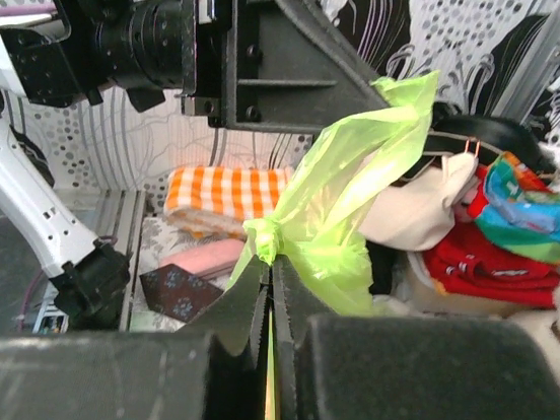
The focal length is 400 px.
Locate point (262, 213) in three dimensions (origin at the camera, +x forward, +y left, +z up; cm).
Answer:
(73.3, 3.3, -0.7)

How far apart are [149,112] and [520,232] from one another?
68.1 cm

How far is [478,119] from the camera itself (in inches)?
28.78

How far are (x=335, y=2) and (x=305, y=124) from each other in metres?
0.552

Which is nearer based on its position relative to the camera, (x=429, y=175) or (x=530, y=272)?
(x=530, y=272)

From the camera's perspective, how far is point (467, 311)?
2.214 feet

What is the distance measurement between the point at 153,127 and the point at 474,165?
1.909 feet

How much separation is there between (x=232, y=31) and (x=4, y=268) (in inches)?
25.61

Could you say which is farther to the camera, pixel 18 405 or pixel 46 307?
pixel 46 307

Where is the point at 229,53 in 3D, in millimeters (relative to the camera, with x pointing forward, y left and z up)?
(200, 26, 80)

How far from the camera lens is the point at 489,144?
0.697 metres

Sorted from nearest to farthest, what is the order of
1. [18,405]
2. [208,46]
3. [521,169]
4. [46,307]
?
[18,405] < [208,46] < [46,307] < [521,169]

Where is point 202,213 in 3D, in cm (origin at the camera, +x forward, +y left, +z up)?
(70.4, 13.9, -0.6)

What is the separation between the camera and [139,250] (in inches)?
28.39

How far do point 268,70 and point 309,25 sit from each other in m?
0.030

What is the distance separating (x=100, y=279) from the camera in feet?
1.614

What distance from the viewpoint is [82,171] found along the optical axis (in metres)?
0.793

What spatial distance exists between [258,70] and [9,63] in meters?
0.225

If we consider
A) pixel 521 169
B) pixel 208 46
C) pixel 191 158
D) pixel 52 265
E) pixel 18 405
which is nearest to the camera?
pixel 18 405

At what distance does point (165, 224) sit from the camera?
0.772 m

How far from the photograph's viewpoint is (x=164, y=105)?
73.0 cm

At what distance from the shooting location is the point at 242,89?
204 millimetres

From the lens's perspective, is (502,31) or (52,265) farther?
(502,31)
